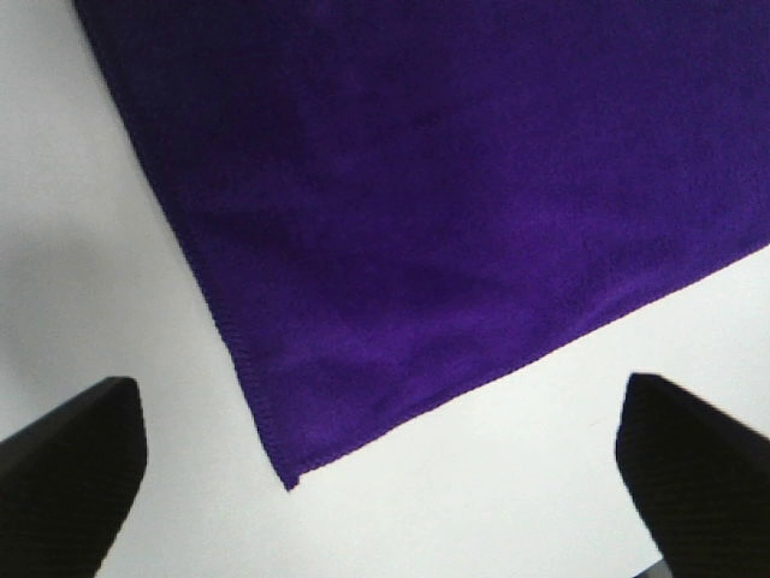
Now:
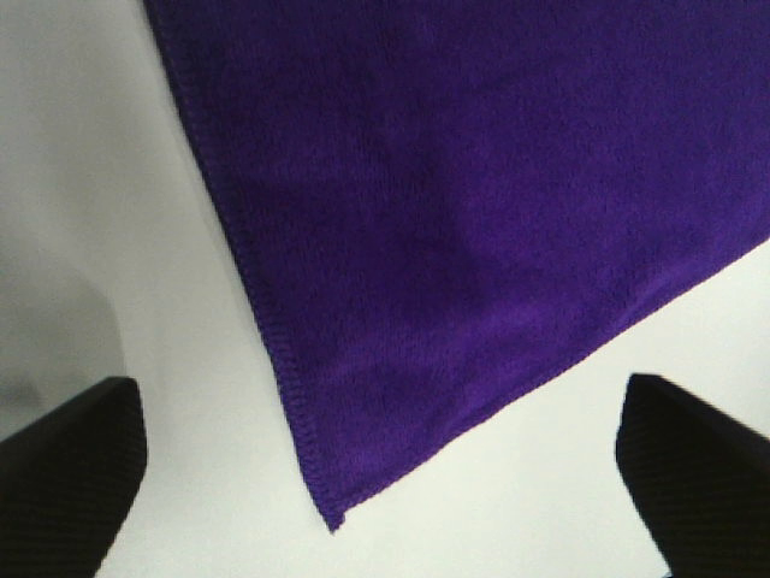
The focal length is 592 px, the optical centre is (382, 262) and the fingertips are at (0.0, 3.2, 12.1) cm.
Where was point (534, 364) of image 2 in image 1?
[483, 362]
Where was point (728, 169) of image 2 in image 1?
[705, 180]
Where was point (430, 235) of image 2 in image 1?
[368, 251]
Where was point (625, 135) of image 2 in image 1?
[573, 155]
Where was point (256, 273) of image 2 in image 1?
[209, 284]
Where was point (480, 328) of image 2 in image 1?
[423, 329]
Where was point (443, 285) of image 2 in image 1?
[381, 293]
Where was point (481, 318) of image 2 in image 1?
[423, 321]
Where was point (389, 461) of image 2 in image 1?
[338, 437]
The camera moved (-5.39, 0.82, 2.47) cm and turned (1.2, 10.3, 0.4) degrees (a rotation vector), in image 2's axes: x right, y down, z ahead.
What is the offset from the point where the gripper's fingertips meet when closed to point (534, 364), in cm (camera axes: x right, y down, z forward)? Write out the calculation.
Same point in image 1: (483, 362)
Lens distortion: small
With the camera's turn undone = (483, 362) rotated by (-1.2, -10.3, -0.4) degrees = (377, 373)
Disparity in x = 377 − 534 = -157 px
Pixels from centre = 377 − 382 = -5 px
Depth = (focal length × move right − pixels from centre × move ahead) / disparity = (592 × (-5.39) − (-5) × 2.47) / (-157) = (-3190.88 − (-12.35)) / (-157) = -3178.53 / (-157) = 20.2 cm
Right of the camera = (x − centre x) × depth / focal length = (534 − 382) × 20.2 / 592 = 5.2 cm
Down from the camera = (y − centre y) × depth / focal length = (364 − 262) × 20.2 / 592 = 3.5 cm
From the fingertips = (right, down, depth) − fingertips = (5.2, 3.5, 20.2) − (0.0, 3.2, 12.1) = (5.2, 0.3, 8.1) cm
Between the fingers? no
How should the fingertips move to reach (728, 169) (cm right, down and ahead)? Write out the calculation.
Same point in image 1: (705, 180)
Lens distortion: small
With the camera's turn undone = (705, 180) rotated by (-1.2, -10.3, -0.4) degrees = (577, 197)
Disparity in x = 577 − 728 = -151 px
Pixels from centre = 577 − 382 = 195 px
Depth = (focal length × move right − pixels from centre × move ahead) / disparity = (592 × (-5.39) − 195 × 2.47) / (-151) = (-3190.88 − 481.65) / (-151) = -3672.53 / (-151) = 24.3 cm
Right of the camera ≈ 14.0 cm
Down from the camera ≈ -3.8 cm
From the fingertips = (right, down, depth) − fingertips = (14.0, -3.8, 24.3) − (0.0, 3.2, 12.1) = (14.0, -7.0, 12.2) cm
Between the fingers? no
